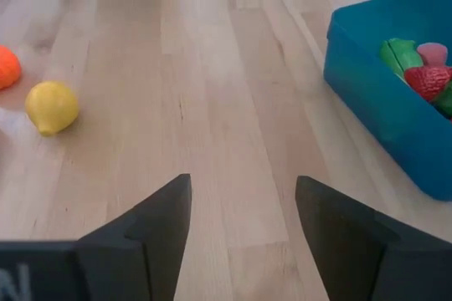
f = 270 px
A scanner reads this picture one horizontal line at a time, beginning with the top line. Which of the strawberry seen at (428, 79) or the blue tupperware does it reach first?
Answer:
the strawberry
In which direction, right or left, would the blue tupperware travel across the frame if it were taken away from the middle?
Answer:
right
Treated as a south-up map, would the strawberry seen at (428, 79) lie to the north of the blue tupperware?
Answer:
no
